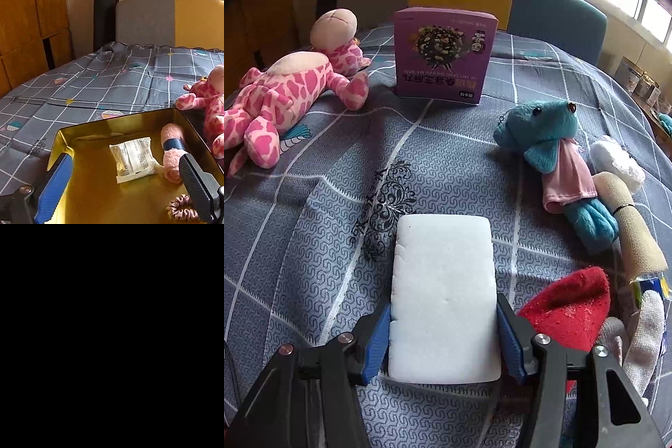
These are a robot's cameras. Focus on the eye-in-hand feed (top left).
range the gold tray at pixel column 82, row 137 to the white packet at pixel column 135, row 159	5.9 inches
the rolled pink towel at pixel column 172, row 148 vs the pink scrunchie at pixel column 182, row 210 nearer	The pink scrunchie
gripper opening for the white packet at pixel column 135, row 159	2.7 inches
